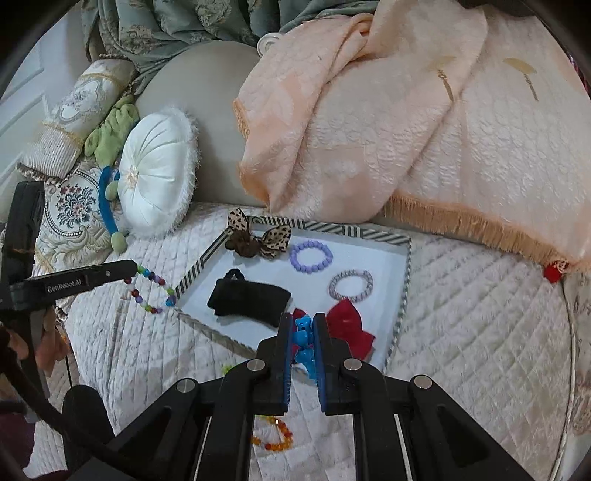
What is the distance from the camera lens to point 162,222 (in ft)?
1.691

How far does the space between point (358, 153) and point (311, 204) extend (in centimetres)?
14.3

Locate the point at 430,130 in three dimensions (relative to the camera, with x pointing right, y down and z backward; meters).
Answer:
(0.184, -0.182, -0.236)

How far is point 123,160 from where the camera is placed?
52.2 cm

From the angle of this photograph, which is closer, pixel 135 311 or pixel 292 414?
pixel 292 414

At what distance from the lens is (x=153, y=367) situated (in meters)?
0.279

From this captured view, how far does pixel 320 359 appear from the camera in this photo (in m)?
0.085

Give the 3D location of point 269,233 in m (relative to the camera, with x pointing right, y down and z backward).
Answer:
(-0.047, -0.048, -0.378)

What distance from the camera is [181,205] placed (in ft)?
1.617

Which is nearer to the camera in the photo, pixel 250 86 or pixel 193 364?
pixel 193 364

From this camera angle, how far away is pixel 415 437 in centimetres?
4.6

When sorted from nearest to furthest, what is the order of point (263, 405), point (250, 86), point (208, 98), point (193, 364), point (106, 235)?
1. point (263, 405)
2. point (193, 364)
3. point (250, 86)
4. point (208, 98)
5. point (106, 235)

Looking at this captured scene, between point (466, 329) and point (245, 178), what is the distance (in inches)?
18.33

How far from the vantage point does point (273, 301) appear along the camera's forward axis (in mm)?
296

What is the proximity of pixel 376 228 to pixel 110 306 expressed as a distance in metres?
0.612

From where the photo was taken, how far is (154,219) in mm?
506

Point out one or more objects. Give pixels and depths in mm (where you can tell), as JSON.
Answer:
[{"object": "orange bead bracelet", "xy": [273, 440]}, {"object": "blue bead bracelet", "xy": [304, 344]}, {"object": "purple bead bracelet", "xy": [311, 256]}, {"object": "black pouch", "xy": [249, 296], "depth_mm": 298}, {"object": "striped-rim tray", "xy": [404, 274]}, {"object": "red bow", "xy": [347, 326], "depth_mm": 249}]

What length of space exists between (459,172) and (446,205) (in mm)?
57
